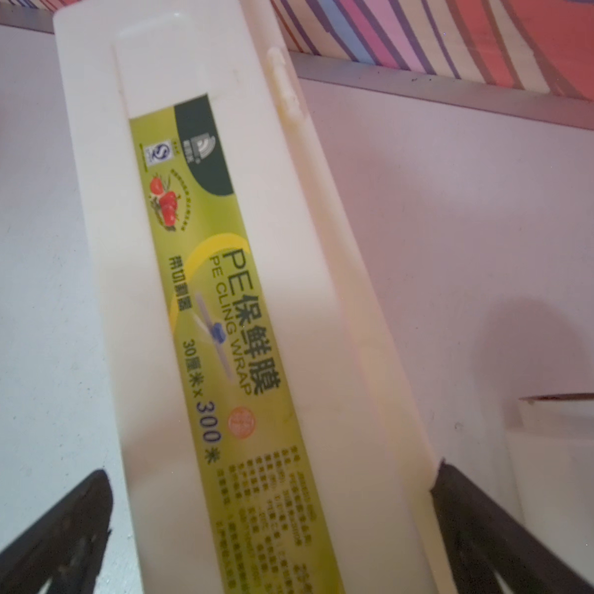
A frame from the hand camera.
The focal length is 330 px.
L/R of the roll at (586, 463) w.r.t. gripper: Right.
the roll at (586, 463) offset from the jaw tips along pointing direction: 0.022 meters.
